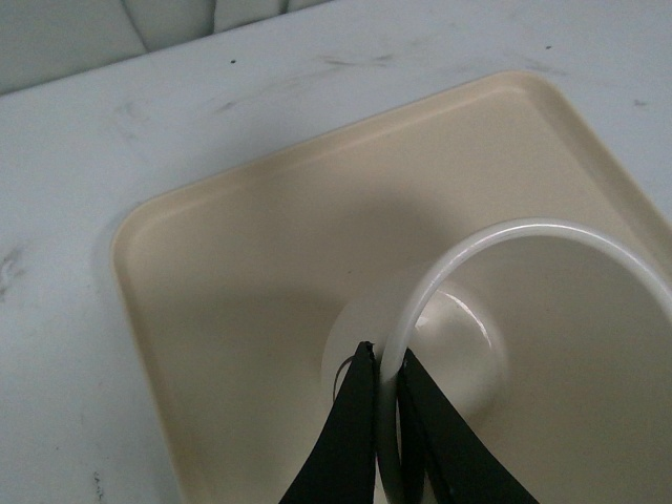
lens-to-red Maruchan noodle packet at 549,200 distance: Not in view.
pixel of the mug wall: 473,253
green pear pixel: Not visible.
